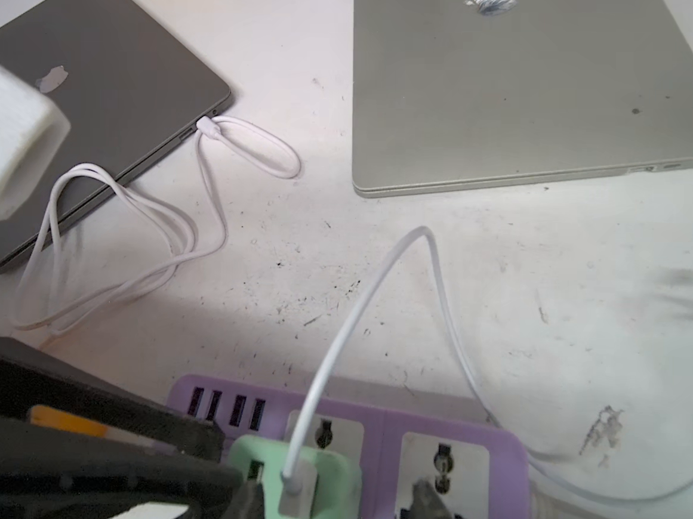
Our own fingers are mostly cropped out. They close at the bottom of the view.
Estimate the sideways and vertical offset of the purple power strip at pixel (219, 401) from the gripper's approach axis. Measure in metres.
left by 0.052 metres, down by 0.045 metres
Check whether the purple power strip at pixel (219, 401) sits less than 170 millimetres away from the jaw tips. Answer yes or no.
yes
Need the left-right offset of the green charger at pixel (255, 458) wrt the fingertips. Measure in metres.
left by 0.024 metres
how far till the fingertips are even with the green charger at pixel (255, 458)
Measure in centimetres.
~2.7 centimetres
